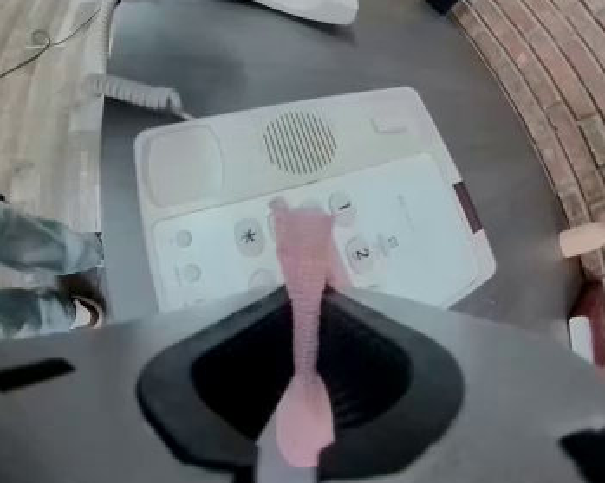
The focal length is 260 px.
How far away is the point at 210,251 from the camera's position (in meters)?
0.137

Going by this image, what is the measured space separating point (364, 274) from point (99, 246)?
0.802m

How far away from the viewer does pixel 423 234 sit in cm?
16.1

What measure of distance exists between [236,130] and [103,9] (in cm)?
21.2

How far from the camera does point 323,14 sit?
0.223 meters

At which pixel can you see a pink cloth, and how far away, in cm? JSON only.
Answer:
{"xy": [304, 276], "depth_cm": 10.8}

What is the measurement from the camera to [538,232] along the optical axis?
1.262ft

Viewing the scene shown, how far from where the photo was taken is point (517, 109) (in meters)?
0.491

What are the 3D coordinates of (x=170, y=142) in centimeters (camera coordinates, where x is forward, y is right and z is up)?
(13.6, -7.9, 5.4)

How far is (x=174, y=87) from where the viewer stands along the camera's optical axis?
6.48 inches

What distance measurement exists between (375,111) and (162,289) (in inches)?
6.92

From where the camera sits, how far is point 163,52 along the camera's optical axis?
0.162 metres

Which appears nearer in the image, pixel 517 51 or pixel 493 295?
pixel 493 295

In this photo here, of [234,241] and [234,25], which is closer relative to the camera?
[234,241]

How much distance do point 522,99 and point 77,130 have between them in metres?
1.407

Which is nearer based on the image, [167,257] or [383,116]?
[167,257]

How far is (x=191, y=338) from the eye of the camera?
0.247 feet

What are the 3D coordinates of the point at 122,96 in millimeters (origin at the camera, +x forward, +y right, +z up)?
(135, -124, 88)
